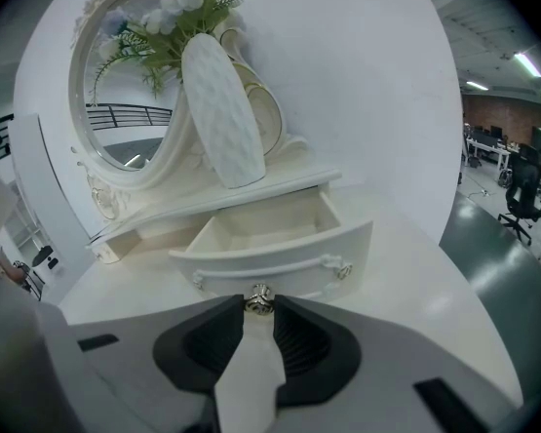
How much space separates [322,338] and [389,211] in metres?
0.258

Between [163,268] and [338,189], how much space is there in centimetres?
39.7

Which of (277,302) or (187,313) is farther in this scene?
(277,302)

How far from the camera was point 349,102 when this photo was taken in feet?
0.733

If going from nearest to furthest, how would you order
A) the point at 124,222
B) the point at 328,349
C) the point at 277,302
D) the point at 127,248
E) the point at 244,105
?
the point at 328,349, the point at 277,302, the point at 244,105, the point at 124,222, the point at 127,248

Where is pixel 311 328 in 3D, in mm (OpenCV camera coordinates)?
(22, 58, 65)

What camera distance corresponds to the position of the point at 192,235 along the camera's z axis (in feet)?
1.005

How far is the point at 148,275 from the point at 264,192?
28.2 centimetres

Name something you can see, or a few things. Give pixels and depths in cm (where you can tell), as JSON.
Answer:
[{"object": "vase", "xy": [220, 115], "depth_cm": 13.2}, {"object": "small drawer", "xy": [280, 244]}]

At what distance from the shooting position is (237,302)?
90 mm

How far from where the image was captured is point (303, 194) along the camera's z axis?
6.65 inches

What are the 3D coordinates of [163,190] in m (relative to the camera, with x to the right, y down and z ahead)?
(-0.261, -0.066, 0.304)

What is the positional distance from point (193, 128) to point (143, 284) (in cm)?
31.1

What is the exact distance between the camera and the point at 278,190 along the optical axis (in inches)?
5.99

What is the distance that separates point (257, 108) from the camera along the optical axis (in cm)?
21.8

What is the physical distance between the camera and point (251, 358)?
0.331 ft

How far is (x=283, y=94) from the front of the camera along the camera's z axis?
22.8cm

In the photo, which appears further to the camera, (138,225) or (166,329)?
(138,225)
